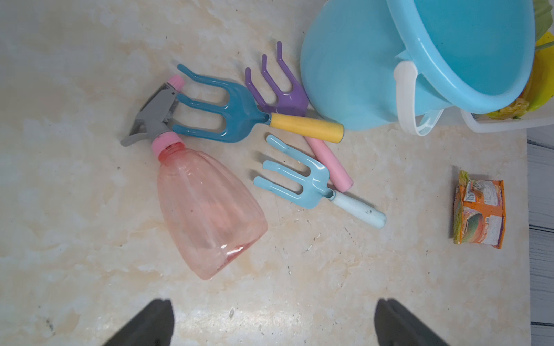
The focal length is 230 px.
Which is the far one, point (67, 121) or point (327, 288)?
Point (327, 288).
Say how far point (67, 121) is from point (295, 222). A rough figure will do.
Approx. 28 centimeters.
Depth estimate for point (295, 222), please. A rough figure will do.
Approx. 32 centimeters.
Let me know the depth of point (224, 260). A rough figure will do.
Approx. 20 centimeters.
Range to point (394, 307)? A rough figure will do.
Approx. 9 centimeters.
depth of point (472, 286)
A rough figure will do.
Approx. 48 centimeters.
